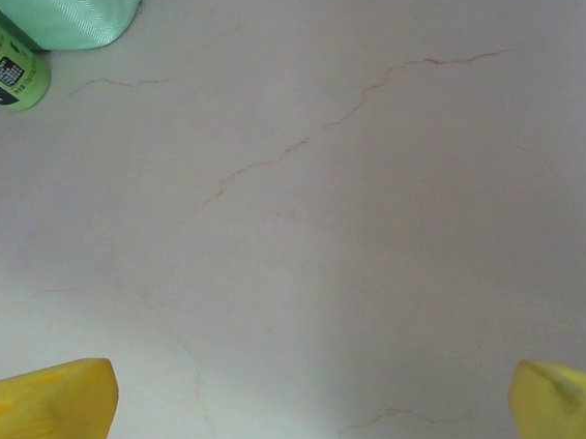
Answer true or false: in the wrist camera view, the gripper is to the right of the label seen at (3,77).
true
To grab the label seen at (3,77), should the operator jog the gripper to the left or right, as seen in the camera image?
left
